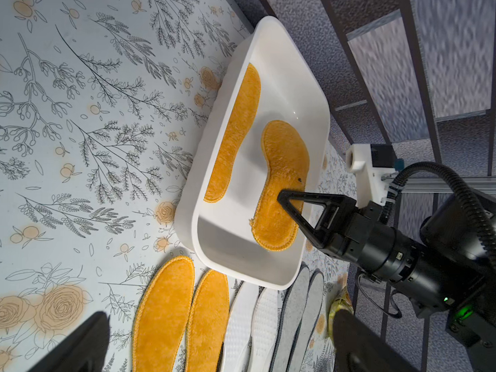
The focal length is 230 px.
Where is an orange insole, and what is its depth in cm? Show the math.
Pixel: (274, 227)
Opposite edges: (272, 250), (289, 124)
Size in pixels = sqrt((289 - 272)^2 + (250 - 124)^2) = 127 px
Real size: about 18.8 cm
Depth = focal length * real size / size in pixels = 230 * 18.8 / 127 = 34.0 cm
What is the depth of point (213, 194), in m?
0.346
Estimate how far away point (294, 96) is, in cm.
44.6
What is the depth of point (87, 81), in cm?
24.3
